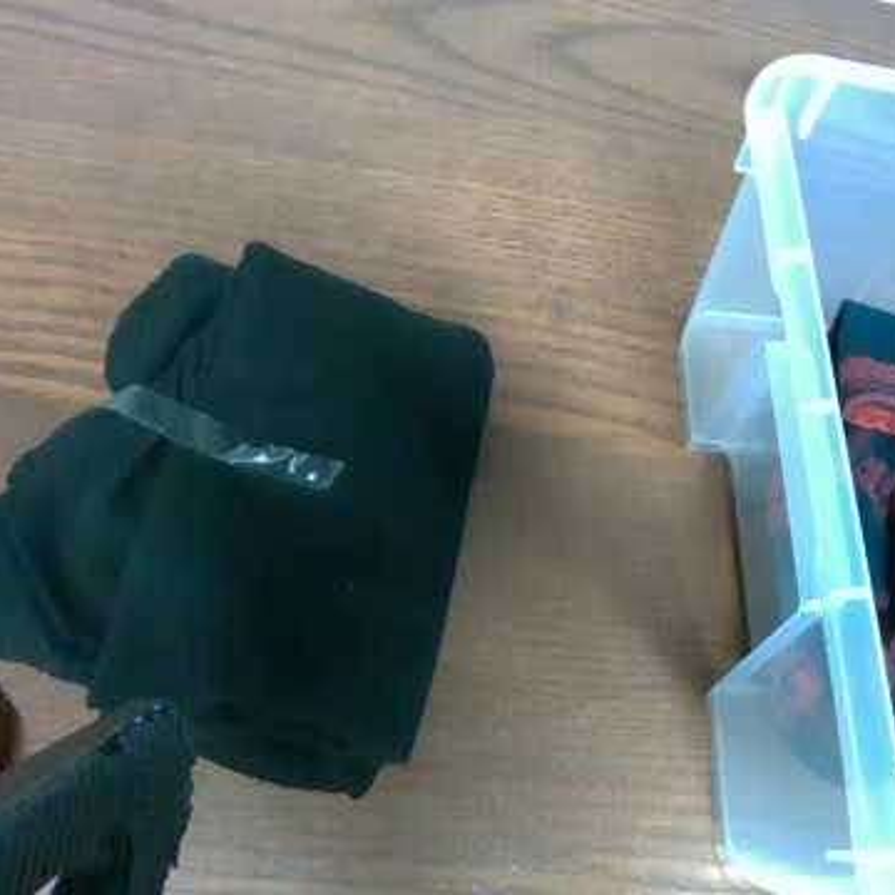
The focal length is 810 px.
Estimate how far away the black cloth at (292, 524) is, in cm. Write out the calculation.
Physical span ≈ 13.5 cm
Opposite edges: (61, 430), (448, 588)
Span in pixels = √((448 − 61)² + (588 − 430)²) = 418 px
Distance from the camera = focal length × physical span / span in pixels = 810 × 13.5 / 418 = 26.2 cm
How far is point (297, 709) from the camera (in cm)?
23.7
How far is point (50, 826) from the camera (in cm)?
7.1
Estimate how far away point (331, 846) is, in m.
0.265
